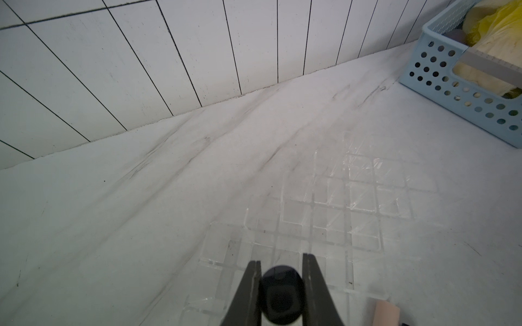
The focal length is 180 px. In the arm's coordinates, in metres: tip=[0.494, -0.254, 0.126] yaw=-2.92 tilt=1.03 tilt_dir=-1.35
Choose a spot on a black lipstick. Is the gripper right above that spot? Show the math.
Black lipstick: at (281, 296)
Going straight down, the gripper lands at: (270, 267)
Gap right in the picture: about 0.004 m
Gap up in the picture: about -0.011 m
Picture right, in the arm's axes = (cos(yaw), sin(yaw)) = (cos(-2.92), sin(-2.92)) = (-0.976, -0.220)
Picture up, in the arm's axes = (-sin(yaw), cos(yaw)) = (0.220, -0.976)
Move = gap right * picture right + gap up * picture up = 0.004 * (-0.976, -0.220) + (-0.011) * (0.220, -0.976) = (-0.006, 0.010) m
Goal = tip + move = (0.494, -0.254) + (-0.006, 0.010) = (0.488, -0.244) m
Length of the move = sqrt((-0.006)^2 + 0.010^2) = 0.012 m
Lined up (within 0.02 m)? 0.012 < 0.02, so yes
